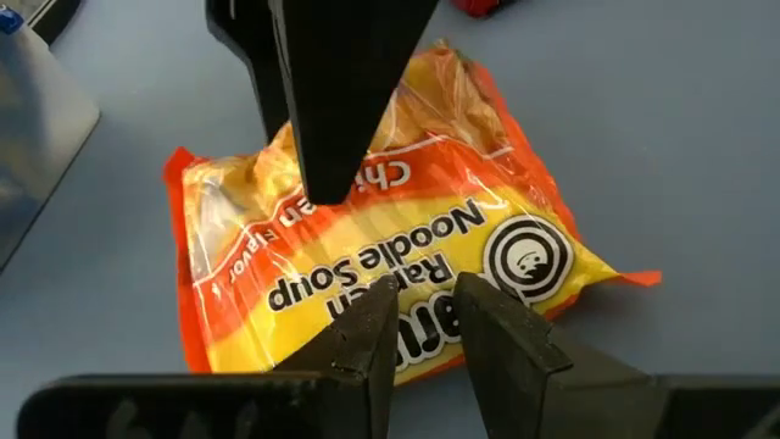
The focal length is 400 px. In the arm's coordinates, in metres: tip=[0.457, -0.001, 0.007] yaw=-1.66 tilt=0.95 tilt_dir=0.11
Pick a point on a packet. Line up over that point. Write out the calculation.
Packet: pixel (453, 209)
Spot straight below the gripper: (429, 292)
Error right in the picture: about 0.009 m
Error up in the picture: about 0.021 m
Picture right, in the arm's axes = (cos(yaw), sin(yaw)) = (cos(-1.66), sin(-1.66)) = (-0.089, -0.996)
Picture up, in the arm's axes = (-sin(yaw), cos(yaw)) = (0.996, -0.089)
Move = error right * picture right + error up * picture up = 0.009 * (-0.089, -0.996) + 0.021 * (0.996, -0.089) = (0.020, -0.011) m
New position = tip + move = (0.457, -0.001) + (0.020, -0.011) = (0.477, -0.012) m
Length of the move = sqrt(0.020^2 + (-0.011)^2) = 0.023 m
Lined up before the move (within 0.02 m)? 0.023 >= 0.02, so no
